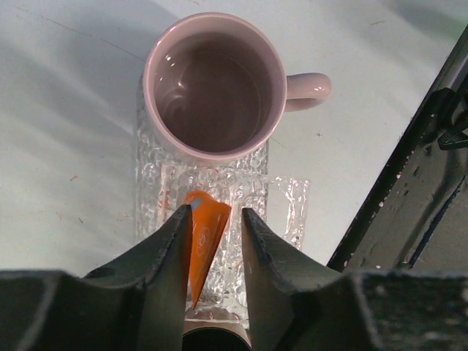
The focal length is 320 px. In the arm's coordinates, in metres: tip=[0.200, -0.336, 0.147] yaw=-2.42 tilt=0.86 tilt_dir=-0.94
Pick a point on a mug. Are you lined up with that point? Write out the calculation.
Mug: at (220, 91)
Where the gripper would land if it went straight down: (202, 194)
Gap right in the image ≈ 0.015 m
Gap up in the image ≈ 0.090 m
Image right, in the arm's axes = (cos(yaw), sin(yaw)) = (cos(-2.42), sin(-2.42)) = (-0.751, -0.661)
Image up, in the arm's axes = (-sin(yaw), cos(yaw)) = (0.661, -0.751)
Move = gap right × image right + gap up × image up = 0.015 × (-0.751, -0.661) + 0.090 × (0.661, -0.751) = (0.048, -0.078) m
Goal = tip + move = (0.200, -0.336) + (0.048, -0.078) = (0.248, -0.414) m
Length of the move = √(0.048² + (-0.078)²) = 0.092 m
Lined up (within 0.02 m)? 0.092 ≥ 0.02, so no
